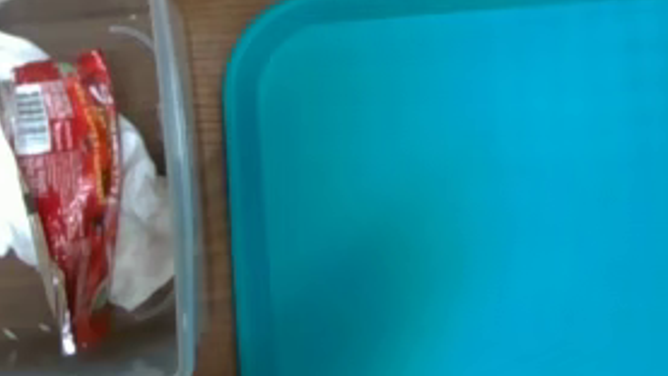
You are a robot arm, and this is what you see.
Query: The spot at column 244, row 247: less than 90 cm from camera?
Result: yep
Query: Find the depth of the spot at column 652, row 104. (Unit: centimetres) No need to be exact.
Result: Roughly 38 cm.
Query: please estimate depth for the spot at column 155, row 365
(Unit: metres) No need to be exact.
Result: About 0.33 m.
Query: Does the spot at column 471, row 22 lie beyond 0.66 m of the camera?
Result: nope
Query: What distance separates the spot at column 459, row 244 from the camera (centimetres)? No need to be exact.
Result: It's 38 cm away.
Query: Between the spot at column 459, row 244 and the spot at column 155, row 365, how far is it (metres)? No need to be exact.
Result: About 0.15 m apart.
